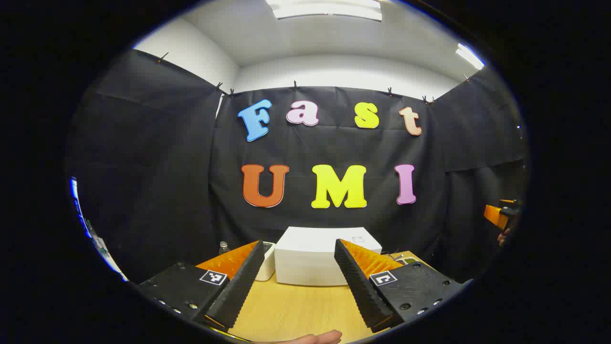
Guess how far the white microwave oven at (315, 255) is from the lens. (Unit: cm) Leave out the unit.
46.4

Guess how far the smaller white appliance at (267, 265) is from the lens. (Unit: cm) Leave out the unit.
50.6

Guess how far the point at (330, 86) is from the lens. (Unit: cm) Leave out the unit.
103.2

